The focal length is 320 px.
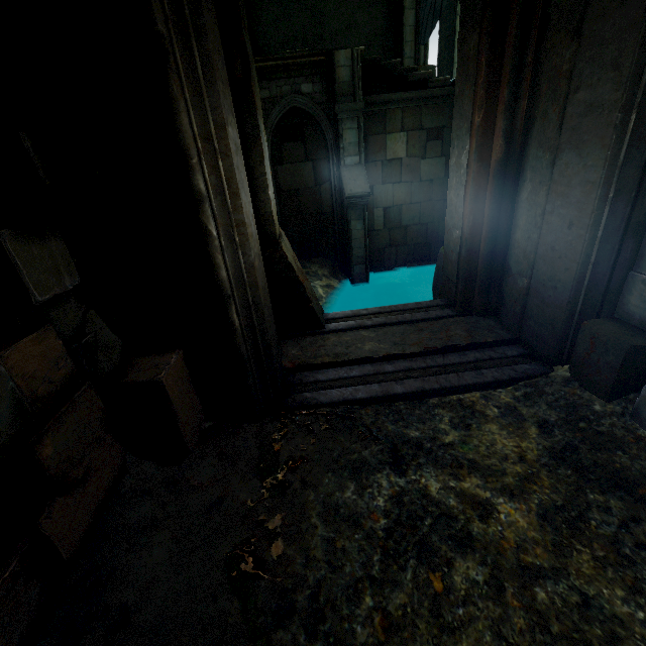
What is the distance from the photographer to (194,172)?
5.99 ft

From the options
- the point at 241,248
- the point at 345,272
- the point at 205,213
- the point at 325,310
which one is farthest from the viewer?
the point at 345,272

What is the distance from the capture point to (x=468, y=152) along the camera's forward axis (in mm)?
3305

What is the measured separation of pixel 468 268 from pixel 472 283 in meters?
0.20

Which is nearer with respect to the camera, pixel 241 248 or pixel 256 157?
pixel 241 248

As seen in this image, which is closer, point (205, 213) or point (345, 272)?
point (205, 213)

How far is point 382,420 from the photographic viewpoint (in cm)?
264

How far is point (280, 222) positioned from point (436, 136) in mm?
5272

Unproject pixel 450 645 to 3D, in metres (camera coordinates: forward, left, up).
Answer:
(1.40, -0.55, -1.39)

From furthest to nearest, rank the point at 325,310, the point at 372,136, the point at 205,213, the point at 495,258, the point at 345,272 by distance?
the point at 345,272
the point at 372,136
the point at 325,310
the point at 495,258
the point at 205,213

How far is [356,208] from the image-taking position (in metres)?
9.34

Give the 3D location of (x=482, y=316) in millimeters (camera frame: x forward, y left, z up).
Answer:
(3818, -1891, 78)

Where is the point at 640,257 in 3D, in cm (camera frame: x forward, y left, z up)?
(226, -222, 46)

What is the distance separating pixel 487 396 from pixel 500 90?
279 cm

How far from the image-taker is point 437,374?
9.94ft

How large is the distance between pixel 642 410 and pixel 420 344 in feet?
5.62

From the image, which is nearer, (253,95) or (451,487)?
(451,487)

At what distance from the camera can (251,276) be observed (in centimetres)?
231

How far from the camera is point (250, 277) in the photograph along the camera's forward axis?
2.31 m

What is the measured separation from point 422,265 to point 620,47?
945 cm

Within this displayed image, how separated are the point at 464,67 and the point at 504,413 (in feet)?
11.0

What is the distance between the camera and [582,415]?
7.74 ft

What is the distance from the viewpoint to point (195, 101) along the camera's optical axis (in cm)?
179
